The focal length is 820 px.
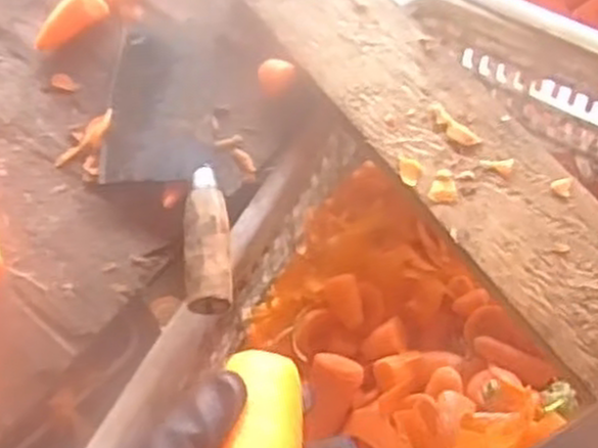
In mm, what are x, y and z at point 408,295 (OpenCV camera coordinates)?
(89, 56, 657)

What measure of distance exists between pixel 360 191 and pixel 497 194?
172 mm

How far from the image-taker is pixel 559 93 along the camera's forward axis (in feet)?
2.379

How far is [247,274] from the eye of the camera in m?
0.622

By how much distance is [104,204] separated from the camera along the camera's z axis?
58.4cm

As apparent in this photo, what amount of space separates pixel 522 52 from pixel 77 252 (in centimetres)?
38.6

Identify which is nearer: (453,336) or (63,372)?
(63,372)

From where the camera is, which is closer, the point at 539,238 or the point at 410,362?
the point at 539,238

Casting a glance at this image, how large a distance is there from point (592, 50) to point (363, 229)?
23.5cm

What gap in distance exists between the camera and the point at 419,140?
1.921 ft

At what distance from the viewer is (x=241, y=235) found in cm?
58.5

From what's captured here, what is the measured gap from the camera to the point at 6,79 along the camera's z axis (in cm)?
63.2

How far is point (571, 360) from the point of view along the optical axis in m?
0.514

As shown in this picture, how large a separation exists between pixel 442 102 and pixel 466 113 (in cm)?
2.0

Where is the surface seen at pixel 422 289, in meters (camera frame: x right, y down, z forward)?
(0.100, 0.052, 0.654)

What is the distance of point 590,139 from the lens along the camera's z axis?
0.715 meters

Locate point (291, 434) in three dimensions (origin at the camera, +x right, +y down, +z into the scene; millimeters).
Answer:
(-2, 88, 352)

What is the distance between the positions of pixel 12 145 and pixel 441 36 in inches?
14.03

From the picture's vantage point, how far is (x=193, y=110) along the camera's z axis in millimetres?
606

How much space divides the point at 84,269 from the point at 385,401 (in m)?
0.241
